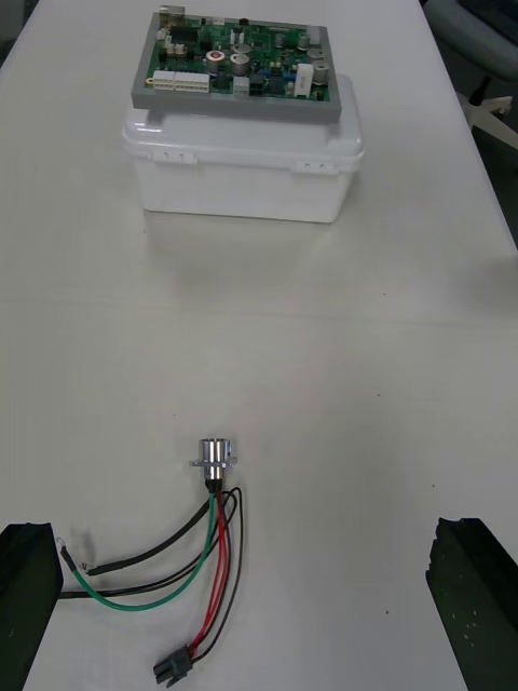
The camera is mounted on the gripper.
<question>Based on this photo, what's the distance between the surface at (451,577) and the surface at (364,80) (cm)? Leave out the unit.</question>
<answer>82.6</answer>
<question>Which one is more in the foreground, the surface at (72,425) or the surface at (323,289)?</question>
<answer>surface at (72,425)</answer>
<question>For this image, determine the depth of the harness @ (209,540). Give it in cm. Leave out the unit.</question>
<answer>33.4</answer>
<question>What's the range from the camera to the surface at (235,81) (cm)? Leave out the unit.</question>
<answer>40.1</answer>
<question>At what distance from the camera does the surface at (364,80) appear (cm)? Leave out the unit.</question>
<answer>72.7</answer>
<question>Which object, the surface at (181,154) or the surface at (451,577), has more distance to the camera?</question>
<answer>surface at (181,154)</answer>
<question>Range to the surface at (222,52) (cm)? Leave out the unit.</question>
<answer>43.3</answer>
